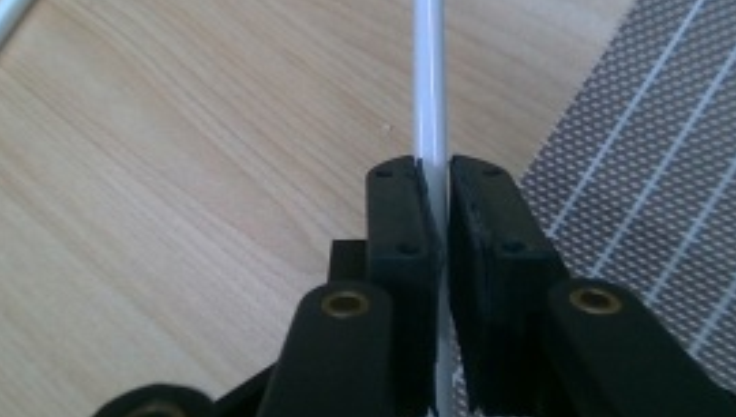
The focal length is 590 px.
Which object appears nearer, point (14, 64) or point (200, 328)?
point (200, 328)

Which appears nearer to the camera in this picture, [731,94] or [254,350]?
[731,94]

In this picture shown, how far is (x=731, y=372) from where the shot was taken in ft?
0.411

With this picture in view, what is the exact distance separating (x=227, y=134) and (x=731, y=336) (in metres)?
0.129

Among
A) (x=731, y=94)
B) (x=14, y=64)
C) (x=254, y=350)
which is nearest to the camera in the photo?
(x=731, y=94)

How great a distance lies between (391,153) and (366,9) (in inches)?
1.57

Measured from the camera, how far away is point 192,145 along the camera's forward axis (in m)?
0.161

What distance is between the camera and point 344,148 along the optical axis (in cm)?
15.1

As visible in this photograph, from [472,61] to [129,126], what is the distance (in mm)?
97

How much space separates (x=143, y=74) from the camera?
0.550ft

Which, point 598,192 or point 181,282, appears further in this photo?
point 181,282

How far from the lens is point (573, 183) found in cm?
13.6

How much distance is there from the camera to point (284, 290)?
15.1cm

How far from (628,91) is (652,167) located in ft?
0.062

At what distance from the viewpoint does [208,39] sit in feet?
0.537

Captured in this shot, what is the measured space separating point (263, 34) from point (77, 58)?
0.059 m

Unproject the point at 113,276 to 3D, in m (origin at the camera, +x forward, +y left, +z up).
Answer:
(0.163, 0.069, -0.018)

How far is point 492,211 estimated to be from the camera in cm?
8.5

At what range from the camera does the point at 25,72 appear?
6.98 inches

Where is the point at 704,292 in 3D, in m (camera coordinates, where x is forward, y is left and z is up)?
(0.128, -0.073, -0.018)

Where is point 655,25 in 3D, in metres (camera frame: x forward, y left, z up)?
(0.135, -0.068, 0.043)

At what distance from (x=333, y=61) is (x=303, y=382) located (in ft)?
0.362

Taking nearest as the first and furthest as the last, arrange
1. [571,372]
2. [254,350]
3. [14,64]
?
[571,372]
[254,350]
[14,64]
